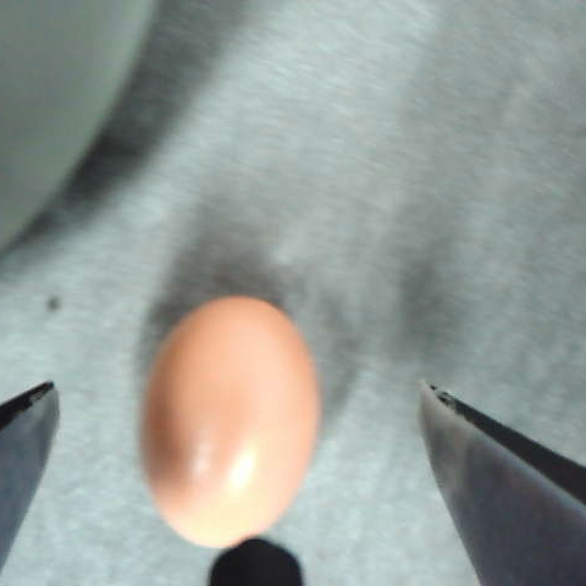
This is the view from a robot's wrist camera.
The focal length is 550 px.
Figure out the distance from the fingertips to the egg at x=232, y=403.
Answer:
Roughly 0.8 centimeters
